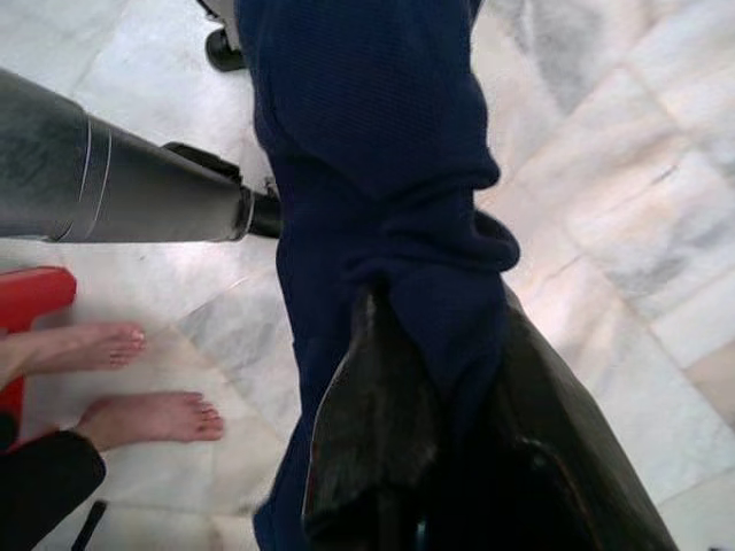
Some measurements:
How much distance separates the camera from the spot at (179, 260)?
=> 31.6 in
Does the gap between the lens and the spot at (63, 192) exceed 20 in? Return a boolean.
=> false
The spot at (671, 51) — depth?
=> 31.4 in
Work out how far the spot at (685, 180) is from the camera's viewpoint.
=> 32.2 in
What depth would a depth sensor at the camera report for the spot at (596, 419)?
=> 2.2 in
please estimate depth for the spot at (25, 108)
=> 8.4 in
